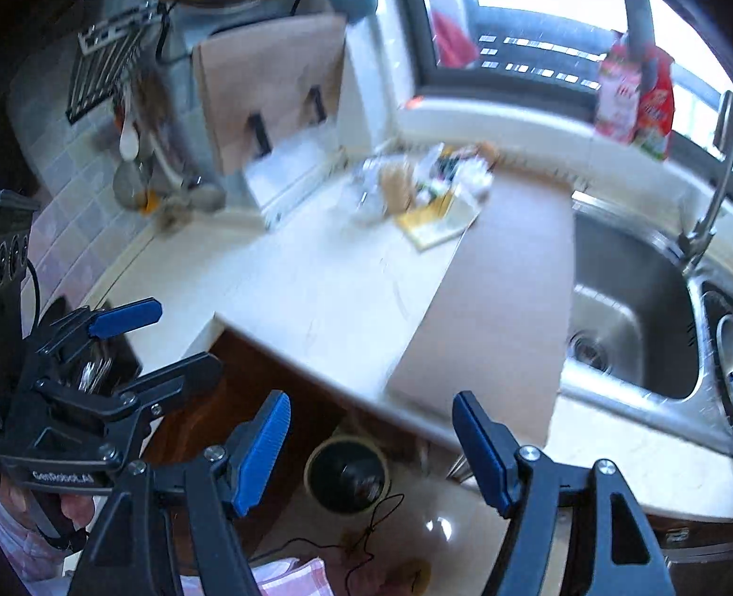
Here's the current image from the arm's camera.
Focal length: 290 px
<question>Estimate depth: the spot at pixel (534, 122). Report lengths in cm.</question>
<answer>approx. 41.7 centimeters</answer>
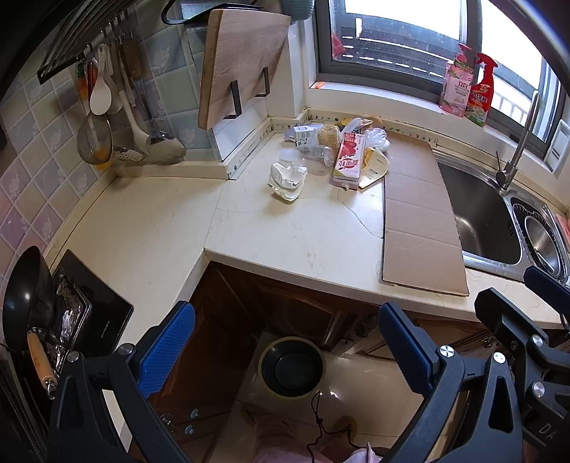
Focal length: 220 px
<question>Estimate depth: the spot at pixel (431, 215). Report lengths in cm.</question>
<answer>approx. 35.1 centimeters</answer>
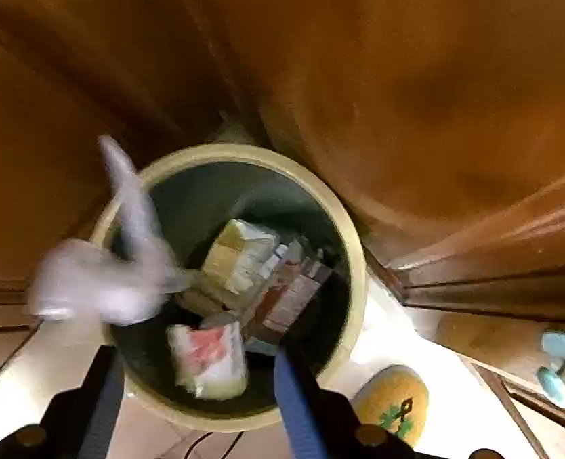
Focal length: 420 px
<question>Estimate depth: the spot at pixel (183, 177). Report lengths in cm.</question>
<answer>approx. 36.8 centimeters</answer>
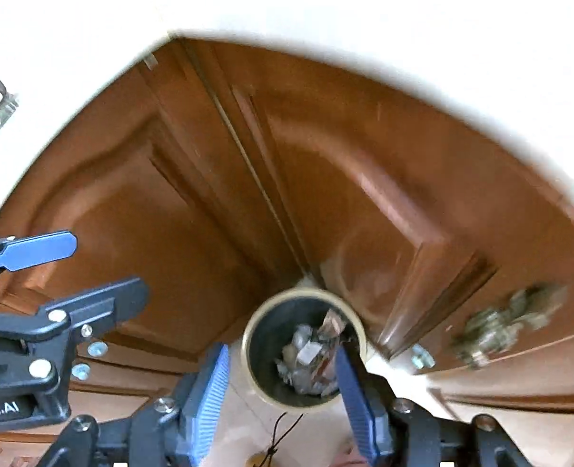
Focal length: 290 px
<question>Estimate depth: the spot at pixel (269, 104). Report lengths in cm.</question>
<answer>approx. 21.9 centimeters</answer>
